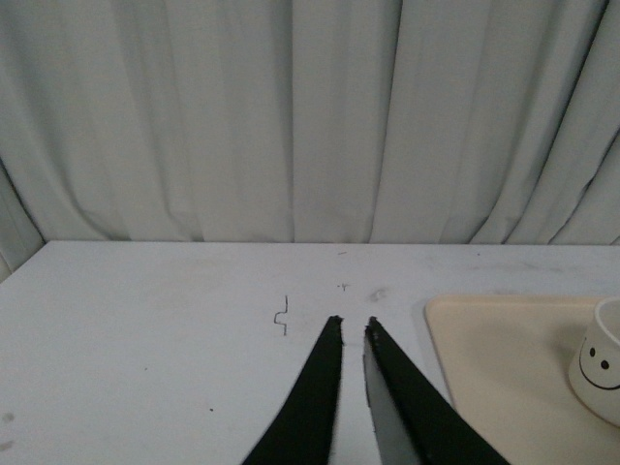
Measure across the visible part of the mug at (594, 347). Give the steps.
Real size ≈ 9.6 cm
Endpoints: (594, 310), (594, 413)
Size in pixels = 413 - 310 = 103 px
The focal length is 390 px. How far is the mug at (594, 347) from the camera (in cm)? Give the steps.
Distance from the camera = focal length · real size / size in pixels = 390 · 9.6 / 103 = 36.3 cm
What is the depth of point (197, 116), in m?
0.490
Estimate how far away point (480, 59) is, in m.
0.447
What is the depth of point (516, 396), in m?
0.378
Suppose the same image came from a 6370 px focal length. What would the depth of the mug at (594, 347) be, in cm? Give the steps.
Distance from the camera = focal length · real size / size in pixels = 6370 · 9.6 / 103 = 593.7 cm
